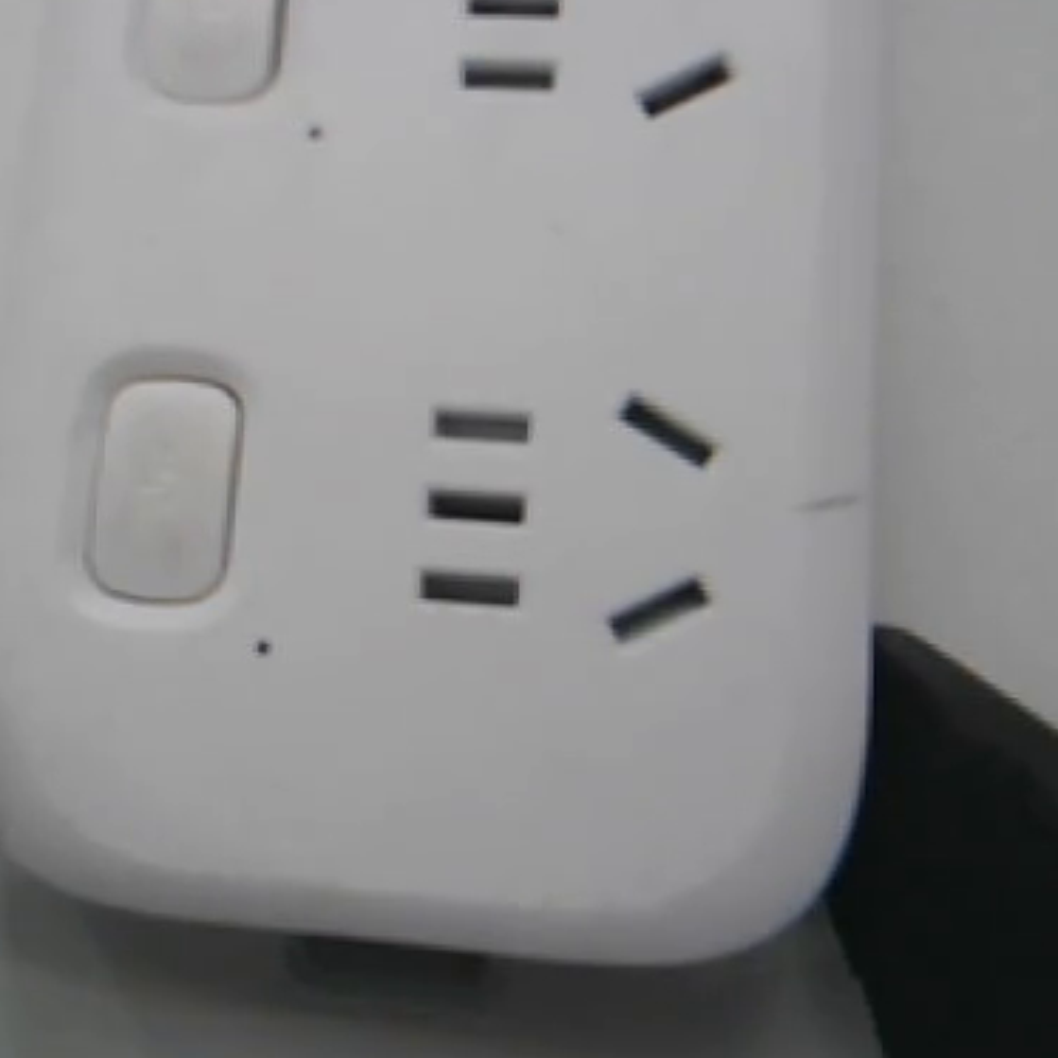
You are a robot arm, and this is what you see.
(1) In this photo, which edge of the power strip faces toward the switch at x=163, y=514: left or right?
Solution: Left.
(2) In the camera view, does sliding the power strip toward the switch mean moving it right or left?
Solution: Left.
